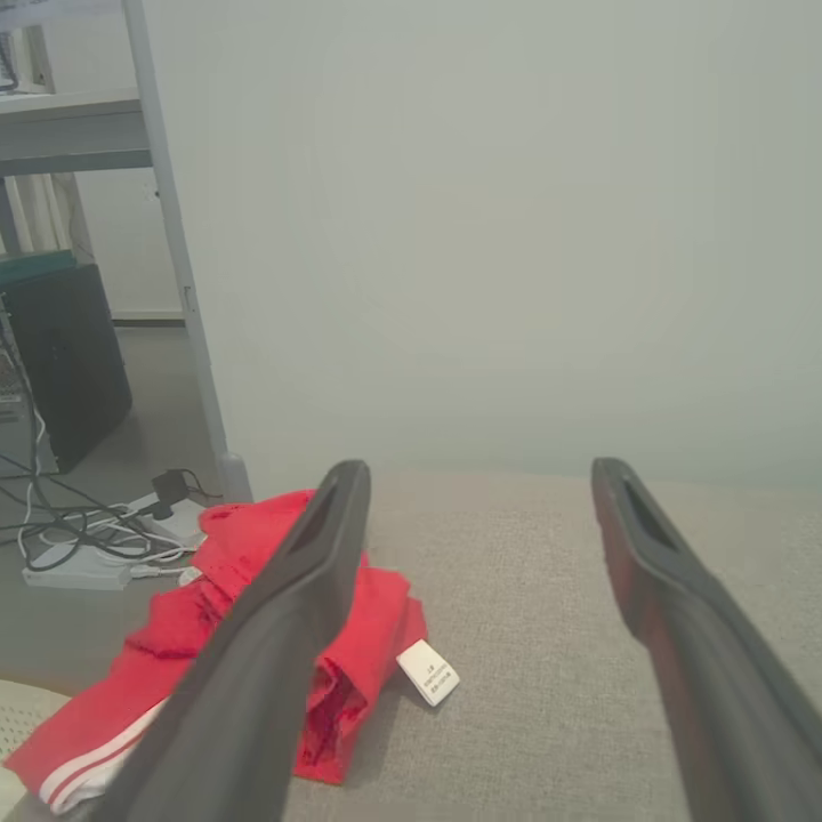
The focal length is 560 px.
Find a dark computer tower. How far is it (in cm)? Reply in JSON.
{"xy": [49, 315], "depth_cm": 144.0}
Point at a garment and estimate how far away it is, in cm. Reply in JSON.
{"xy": [70, 757], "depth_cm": 27.0}
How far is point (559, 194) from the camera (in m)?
0.694
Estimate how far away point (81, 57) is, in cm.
247.4
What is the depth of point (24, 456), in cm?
138.1
